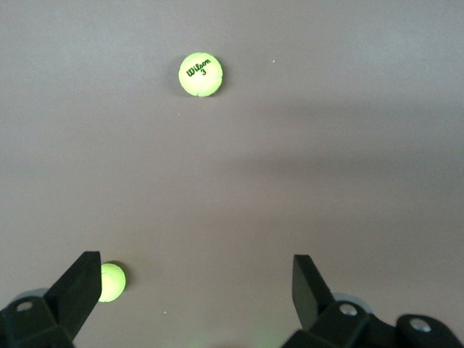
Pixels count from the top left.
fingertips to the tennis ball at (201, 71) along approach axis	339 millimetres.
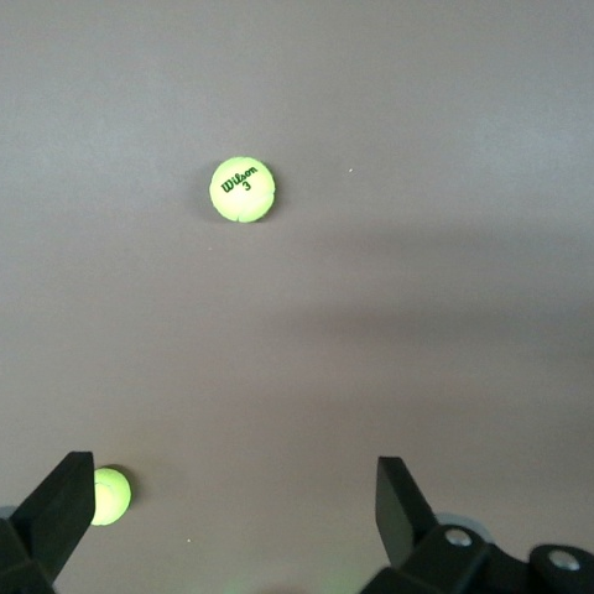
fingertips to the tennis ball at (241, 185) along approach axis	335 millimetres.
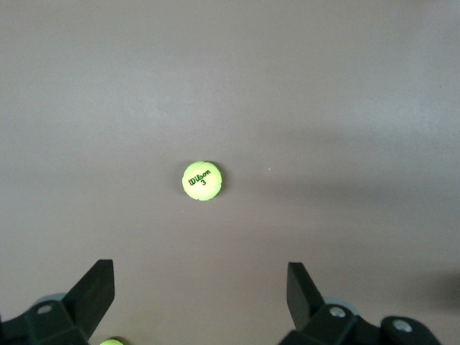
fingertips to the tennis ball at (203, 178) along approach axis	331 millimetres.
